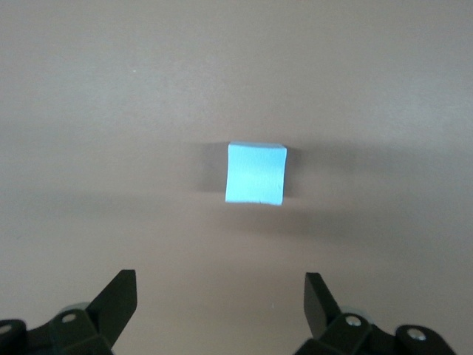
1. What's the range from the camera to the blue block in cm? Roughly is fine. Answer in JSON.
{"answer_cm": 29}
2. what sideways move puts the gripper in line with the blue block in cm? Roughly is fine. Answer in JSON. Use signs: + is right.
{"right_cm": 3}
